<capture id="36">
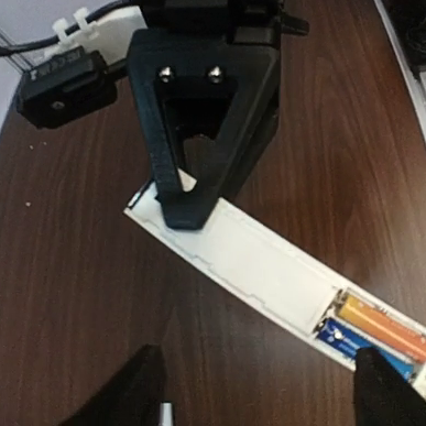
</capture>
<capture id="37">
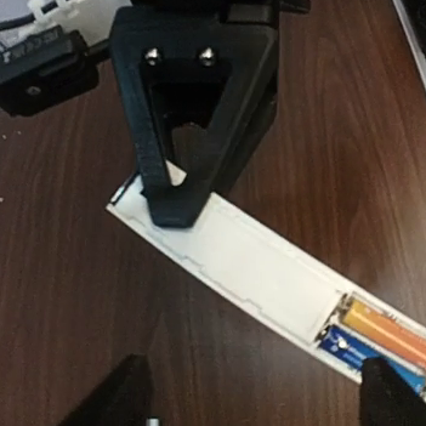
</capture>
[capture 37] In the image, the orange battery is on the right.
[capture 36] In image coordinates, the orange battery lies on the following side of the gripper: right.
